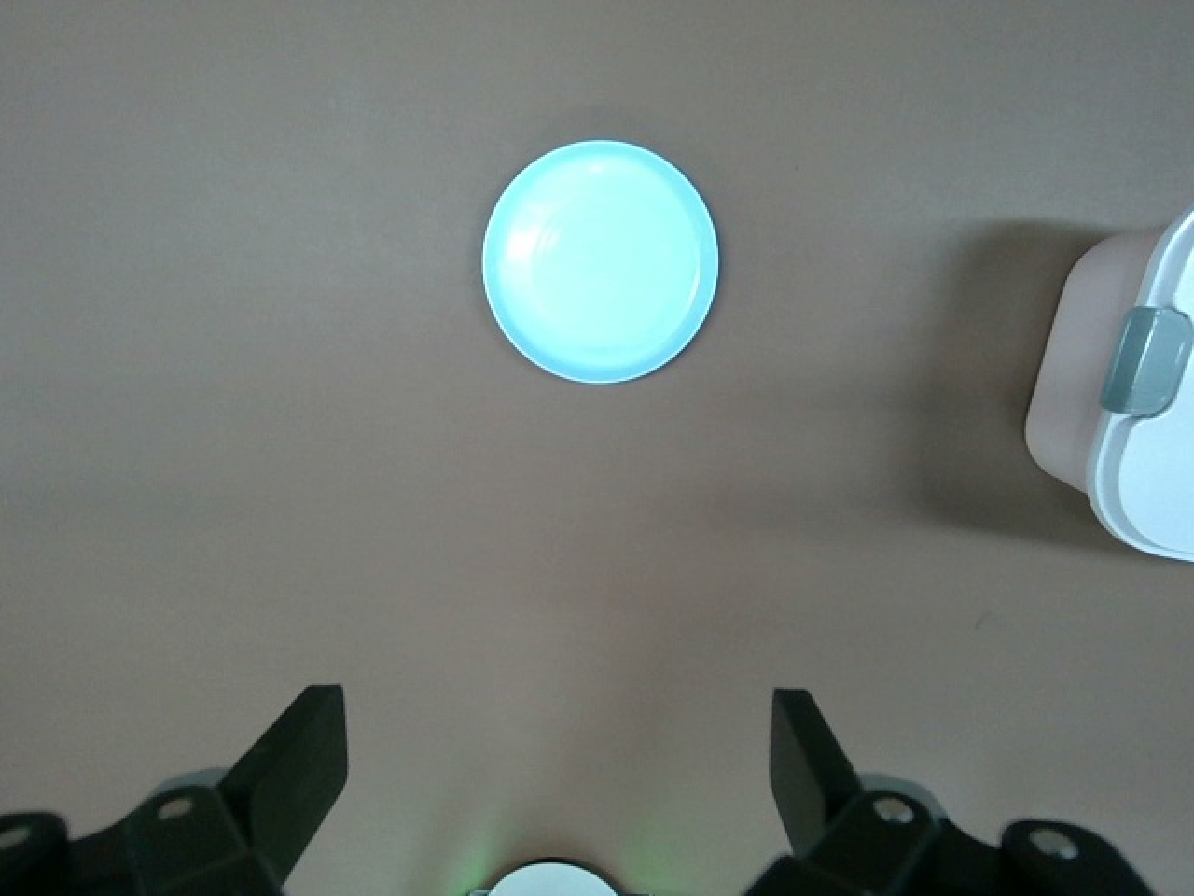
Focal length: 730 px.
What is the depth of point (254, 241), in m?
0.592
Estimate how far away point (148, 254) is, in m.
0.598
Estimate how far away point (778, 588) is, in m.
0.639
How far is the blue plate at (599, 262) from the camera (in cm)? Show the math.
True size ≈ 18.4 cm
Edge pixels: (600, 142), (600, 381)
Apparent size = 381 − 142 = 239 px
Distance = focal length × true size / apparent size = 730 × 18.4 / 239 = 56.2 cm
